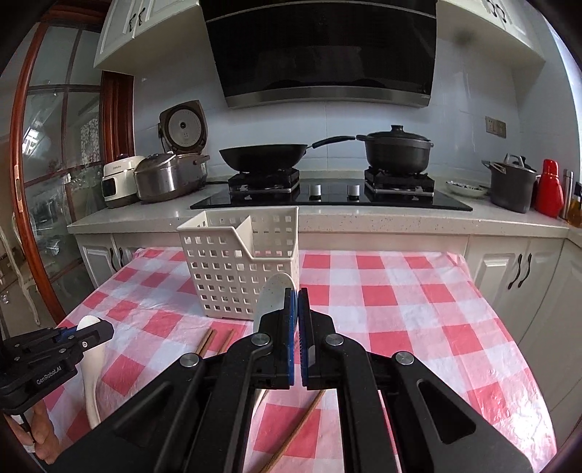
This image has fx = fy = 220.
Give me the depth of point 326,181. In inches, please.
~34 inches.
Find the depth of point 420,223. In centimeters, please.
~44 centimeters.
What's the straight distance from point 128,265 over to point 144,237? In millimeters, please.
~135 millimeters.
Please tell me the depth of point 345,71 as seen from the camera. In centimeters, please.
~69 centimeters.
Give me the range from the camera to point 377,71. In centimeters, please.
~66 centimeters.
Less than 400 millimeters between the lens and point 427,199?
No.
